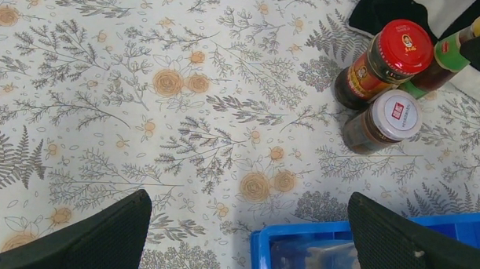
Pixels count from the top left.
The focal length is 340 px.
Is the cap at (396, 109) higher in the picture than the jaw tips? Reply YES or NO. YES.
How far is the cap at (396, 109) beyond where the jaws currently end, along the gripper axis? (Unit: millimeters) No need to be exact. Estimated 217 millimetres.
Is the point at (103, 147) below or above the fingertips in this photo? The point at (103, 147) appears above the fingertips in the photo.
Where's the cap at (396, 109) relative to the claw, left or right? My answer: right.
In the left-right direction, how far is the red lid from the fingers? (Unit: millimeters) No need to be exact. 169 millimetres to the right to line up with the red lid.
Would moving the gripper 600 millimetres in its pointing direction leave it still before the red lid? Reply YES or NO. NO.
